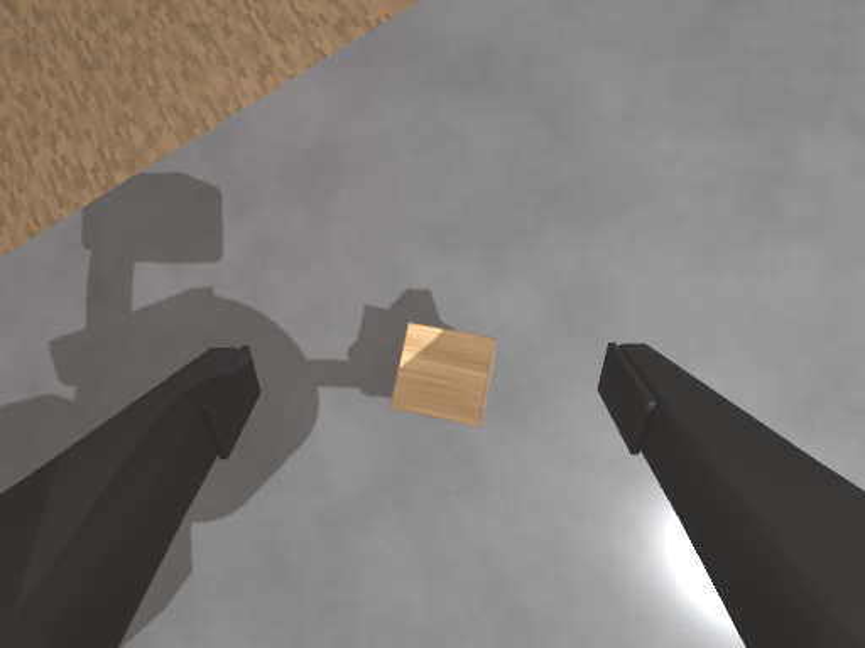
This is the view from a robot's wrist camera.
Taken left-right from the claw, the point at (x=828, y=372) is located 16.4 cm right.
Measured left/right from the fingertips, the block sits 0.5 cm right.
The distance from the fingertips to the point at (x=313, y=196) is 16.1 cm.
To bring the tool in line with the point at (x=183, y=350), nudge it left.
